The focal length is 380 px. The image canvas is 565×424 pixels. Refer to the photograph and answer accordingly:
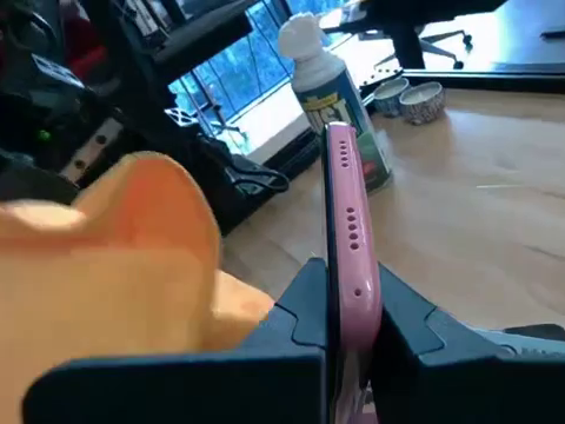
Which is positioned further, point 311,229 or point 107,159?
point 311,229

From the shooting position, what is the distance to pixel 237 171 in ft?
1.888

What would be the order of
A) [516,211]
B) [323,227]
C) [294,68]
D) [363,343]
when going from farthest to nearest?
[323,227] > [294,68] > [516,211] > [363,343]

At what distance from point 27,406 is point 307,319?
0.042m

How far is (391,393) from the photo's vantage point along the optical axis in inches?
2.93

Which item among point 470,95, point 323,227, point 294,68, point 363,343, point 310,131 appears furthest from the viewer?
point 310,131

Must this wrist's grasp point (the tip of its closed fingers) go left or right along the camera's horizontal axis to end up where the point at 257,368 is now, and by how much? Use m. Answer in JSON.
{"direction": "left", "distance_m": 0.023}

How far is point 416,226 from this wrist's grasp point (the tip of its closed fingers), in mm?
307

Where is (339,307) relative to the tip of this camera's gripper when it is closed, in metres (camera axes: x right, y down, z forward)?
(-0.009, 0.000, -0.034)

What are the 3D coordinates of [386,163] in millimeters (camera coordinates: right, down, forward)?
(131, -61, 468)

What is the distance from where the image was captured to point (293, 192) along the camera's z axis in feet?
1.846

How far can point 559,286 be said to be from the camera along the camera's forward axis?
0.269 metres

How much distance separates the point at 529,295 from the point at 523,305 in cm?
1.1

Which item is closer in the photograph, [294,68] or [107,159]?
[107,159]

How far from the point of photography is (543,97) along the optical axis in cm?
44.6

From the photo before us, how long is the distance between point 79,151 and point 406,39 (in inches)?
45.34

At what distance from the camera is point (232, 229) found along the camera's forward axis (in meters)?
0.570

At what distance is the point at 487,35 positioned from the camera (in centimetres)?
248.2

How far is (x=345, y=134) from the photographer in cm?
11.1

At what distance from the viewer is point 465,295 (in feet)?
1.000

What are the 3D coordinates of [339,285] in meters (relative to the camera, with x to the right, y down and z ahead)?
(0.012, 0.015, 0.077)

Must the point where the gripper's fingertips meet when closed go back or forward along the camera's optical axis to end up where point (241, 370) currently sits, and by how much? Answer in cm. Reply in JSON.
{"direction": "back", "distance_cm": 7.3}

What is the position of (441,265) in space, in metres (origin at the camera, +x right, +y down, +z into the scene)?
(0.147, 0.049, 0.338)

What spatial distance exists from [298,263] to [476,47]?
2.640 meters

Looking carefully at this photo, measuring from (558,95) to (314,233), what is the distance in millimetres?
344

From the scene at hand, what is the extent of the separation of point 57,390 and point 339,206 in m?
0.068
